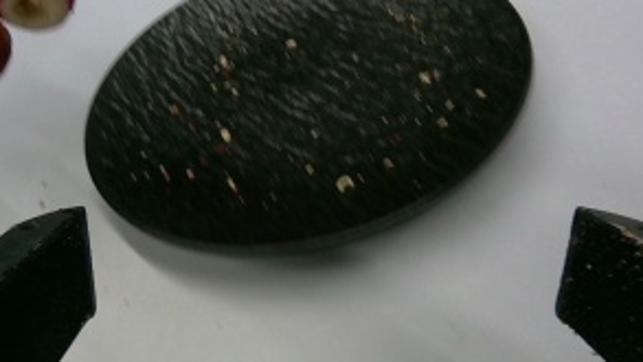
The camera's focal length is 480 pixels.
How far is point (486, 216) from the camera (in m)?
0.180
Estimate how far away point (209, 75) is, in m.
0.258
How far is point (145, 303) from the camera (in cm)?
19.1
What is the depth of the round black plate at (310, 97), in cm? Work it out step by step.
Actual span ≈ 20.0 cm
Edge pixels: (91, 175), (526, 30)
Apparent span = √((526 - 91)² + (175 - 30)²) = 459 px
Depth = focal length · actual span / apparent span = 480 · 20.0 / 459 = 20.9 cm
